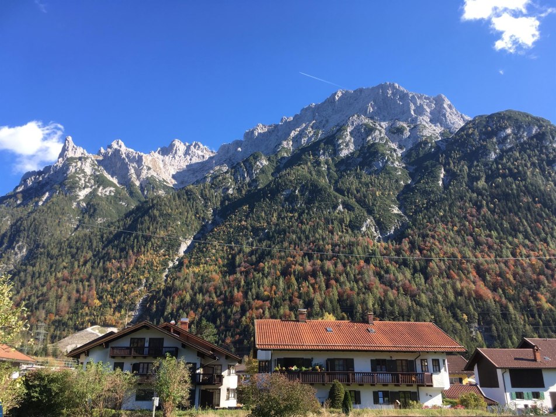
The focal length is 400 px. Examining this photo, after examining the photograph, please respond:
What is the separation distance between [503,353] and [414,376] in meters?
17.2

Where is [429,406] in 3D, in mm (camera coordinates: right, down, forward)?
(13798, 18051, 35969)

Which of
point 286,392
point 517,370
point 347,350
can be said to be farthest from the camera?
point 517,370

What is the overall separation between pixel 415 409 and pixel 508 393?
17.3 meters

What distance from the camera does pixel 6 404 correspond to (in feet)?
57.5

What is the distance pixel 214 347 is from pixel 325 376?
10842mm

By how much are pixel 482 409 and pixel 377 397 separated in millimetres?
8781

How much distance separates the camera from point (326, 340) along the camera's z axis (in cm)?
3834

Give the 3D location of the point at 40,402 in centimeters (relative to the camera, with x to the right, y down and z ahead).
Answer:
(-1572, 1279, 2609)

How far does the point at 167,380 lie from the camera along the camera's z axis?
26.9 meters

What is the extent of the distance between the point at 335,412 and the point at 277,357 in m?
8.77

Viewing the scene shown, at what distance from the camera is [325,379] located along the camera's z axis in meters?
35.8

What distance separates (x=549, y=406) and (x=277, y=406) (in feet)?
116

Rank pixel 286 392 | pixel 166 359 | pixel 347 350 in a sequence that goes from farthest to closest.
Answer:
pixel 347 350
pixel 166 359
pixel 286 392

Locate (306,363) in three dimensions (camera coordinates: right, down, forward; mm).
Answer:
(2666, 14595, 37188)

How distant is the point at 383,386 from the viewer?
122 ft

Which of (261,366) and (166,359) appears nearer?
(166,359)

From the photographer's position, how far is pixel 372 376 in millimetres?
36500

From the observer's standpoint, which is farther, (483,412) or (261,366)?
(261,366)

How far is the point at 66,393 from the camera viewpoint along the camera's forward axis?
26.2 meters

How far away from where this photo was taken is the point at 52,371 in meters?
27.7

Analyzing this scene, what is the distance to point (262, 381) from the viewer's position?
28625mm
